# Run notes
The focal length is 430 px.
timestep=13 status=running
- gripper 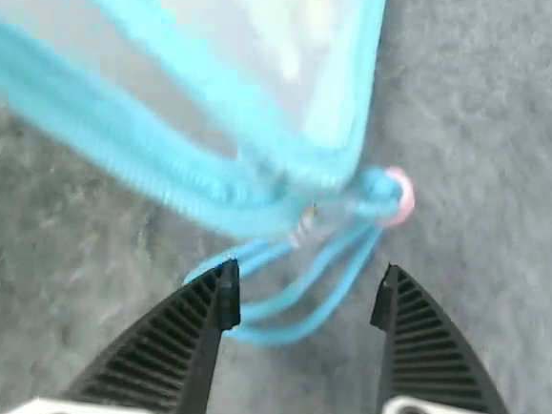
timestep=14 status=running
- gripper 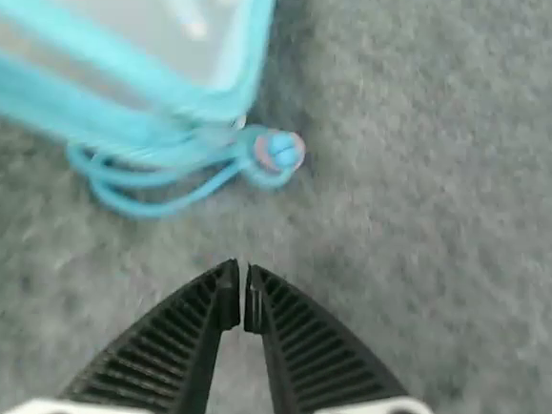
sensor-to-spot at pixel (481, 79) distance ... 9.3 inches
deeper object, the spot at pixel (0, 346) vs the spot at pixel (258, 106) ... the spot at pixel (258, 106)
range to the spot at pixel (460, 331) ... 8.2 inches
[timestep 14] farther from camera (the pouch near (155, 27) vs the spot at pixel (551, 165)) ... the spot at pixel (551, 165)
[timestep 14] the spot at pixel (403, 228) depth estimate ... 8.4 inches
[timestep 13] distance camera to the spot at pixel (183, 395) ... 3.3 inches
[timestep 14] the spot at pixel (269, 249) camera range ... 7.9 inches
